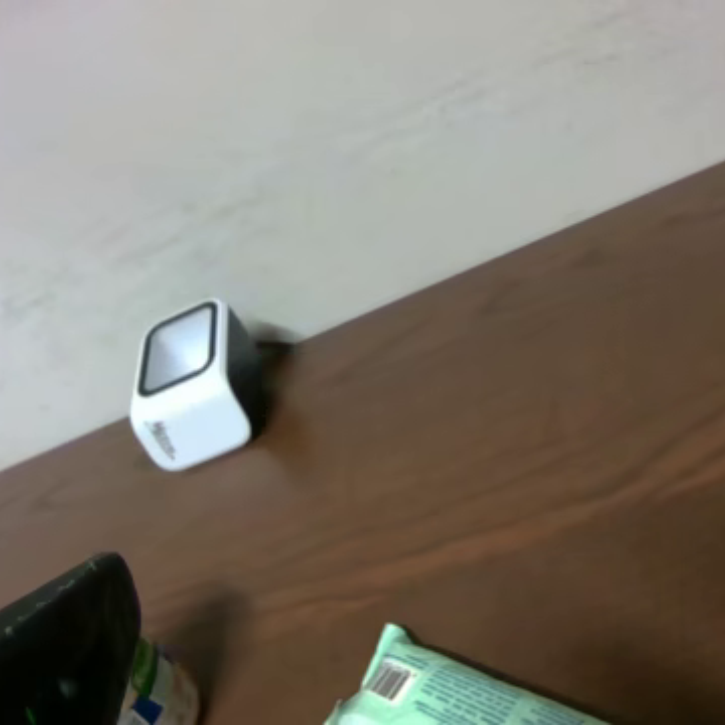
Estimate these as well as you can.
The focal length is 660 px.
Q1. What move do the gripper fingers need, in their own frame, to reach the teal pack? (Unit: cm) Write numbers in words.
A1. one centimetre to the left, then fifteen centimetres down, then ten centimetres forward

